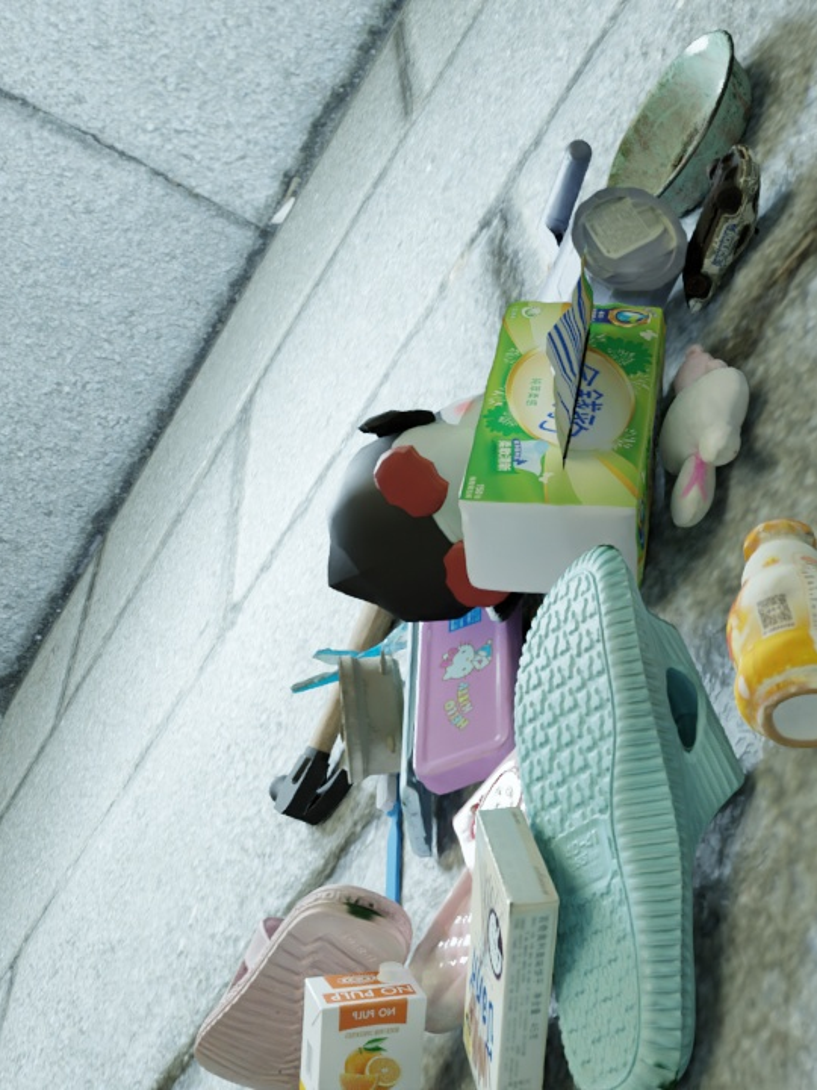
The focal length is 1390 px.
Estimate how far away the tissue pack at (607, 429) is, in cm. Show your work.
Edge pixels: (564, 305), (534, 593)
Physical size ≈ 17.2 cm
Apparent size = √((564 − 534)² + (593 − 305)²) = 290 px
Distance = focal length × physical size / apparent size = 1390 × 17.2 / 290 = 82.4 cm
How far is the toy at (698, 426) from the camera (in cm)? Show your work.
Edge pixels: (720, 359), (677, 526)
Physical size ≈ 10.1 cm
Apparent size = √((720 − 677)² + (526 − 359)²) = 172 px
Distance = focal length × physical size / apparent size = 1390 × 10.1 / 172 = 81.6 cm
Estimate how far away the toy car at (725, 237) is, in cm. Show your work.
Edge pixels: (750, 150), (694, 310)
Physical size ≈ 11.2 cm
Apparent size = √((750 − 694)² + (310 − 150)²) = 170 px
Distance = focal length × physical size / apparent size = 1390 × 11.2 / 170 = 91.6 cm
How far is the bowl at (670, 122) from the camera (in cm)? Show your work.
Edge pixels: (726, 31), (630, 188)
Physical size ≈ 13.6 cm
Apparent size = √((726 − 630)² + (188 − 31)²) = 184 px
Distance = focal length × physical size / apparent size = 1390 × 13.6 / 184 = 102.7 cm
